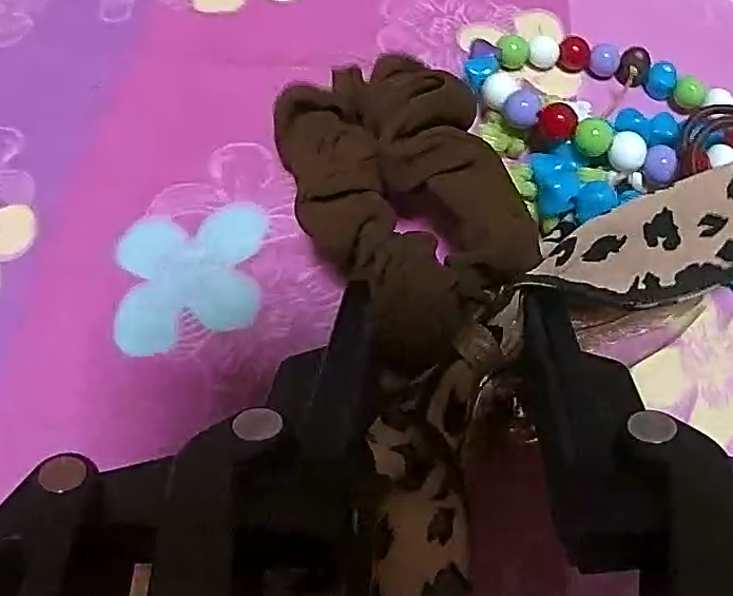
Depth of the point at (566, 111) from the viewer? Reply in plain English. It's 14.1 cm away.
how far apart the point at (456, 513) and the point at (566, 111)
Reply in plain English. About 9.4 cm.
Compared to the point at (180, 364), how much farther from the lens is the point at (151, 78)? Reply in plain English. Just about 2.9 cm.
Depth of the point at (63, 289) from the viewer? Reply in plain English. Roughly 14.3 cm.
